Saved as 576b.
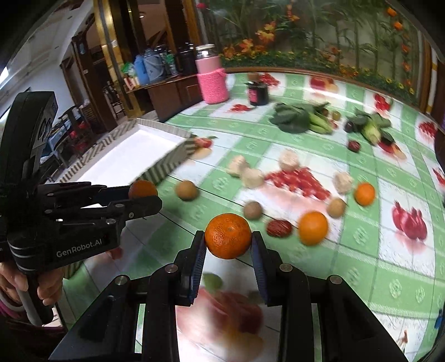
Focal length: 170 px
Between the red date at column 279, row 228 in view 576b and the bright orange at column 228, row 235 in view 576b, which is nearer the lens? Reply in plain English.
The bright orange.

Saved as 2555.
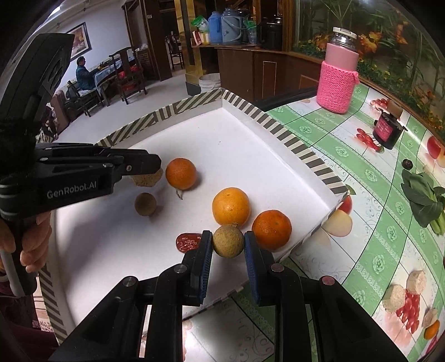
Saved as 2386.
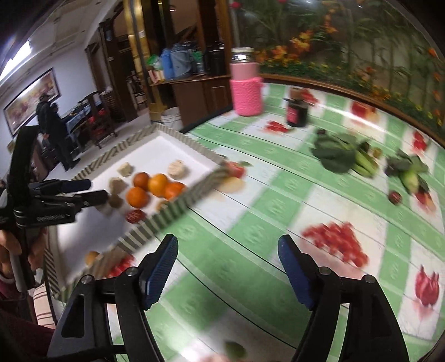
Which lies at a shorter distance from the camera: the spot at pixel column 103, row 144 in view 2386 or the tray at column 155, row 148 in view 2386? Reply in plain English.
The tray at column 155, row 148 in view 2386.

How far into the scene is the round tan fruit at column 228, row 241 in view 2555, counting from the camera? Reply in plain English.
It's about 11 cm away.

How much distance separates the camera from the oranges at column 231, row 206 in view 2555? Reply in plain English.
Approximately 13 cm.

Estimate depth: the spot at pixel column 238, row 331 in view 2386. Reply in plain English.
Maybe 12 cm.

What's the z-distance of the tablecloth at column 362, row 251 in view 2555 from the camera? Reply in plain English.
Estimated at 13 cm.

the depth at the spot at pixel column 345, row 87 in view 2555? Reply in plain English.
Its depth is about 22 cm.

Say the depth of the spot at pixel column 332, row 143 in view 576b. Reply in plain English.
About 26 cm from the camera.

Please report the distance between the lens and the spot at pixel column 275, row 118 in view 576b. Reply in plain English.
Its depth is about 33 cm.

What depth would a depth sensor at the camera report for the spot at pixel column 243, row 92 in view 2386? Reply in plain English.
It's 37 cm away.

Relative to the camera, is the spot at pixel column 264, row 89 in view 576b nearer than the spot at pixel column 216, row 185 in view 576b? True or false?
false

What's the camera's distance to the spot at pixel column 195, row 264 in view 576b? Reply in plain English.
Depth: 8 cm.

